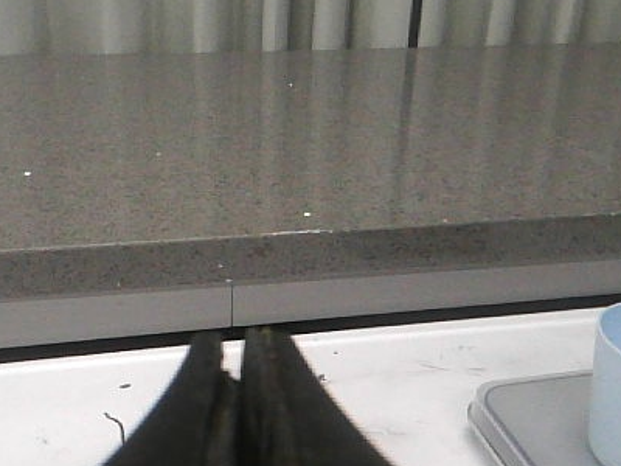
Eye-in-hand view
What is the depth value of the point at (3, 188)? Use a full sentence. -> The point at (3, 188) is at a depth of 64.0 centimeters.
How far from the point at (140, 174) is the point at (550, 362)? Reply in plain English. -> Straight-line distance, the point at (550, 362) to the point at (140, 174): 38.2 centimeters.
Which object has the greater depth, the point at (550, 362) or the point at (179, 440)? Use a full sentence. -> Ranking the point at (550, 362) and the point at (179, 440) by depth, the farther comes out as the point at (550, 362).
What distance separates the point at (140, 174) from the camera? Use a full sentence. -> The distance between the camera and the point at (140, 174) comes out to 68.7 centimeters.
What's the range from the camera to the point at (308, 3)? Use a full sentence. -> The distance between the lens and the point at (308, 3) is 119.8 centimeters.
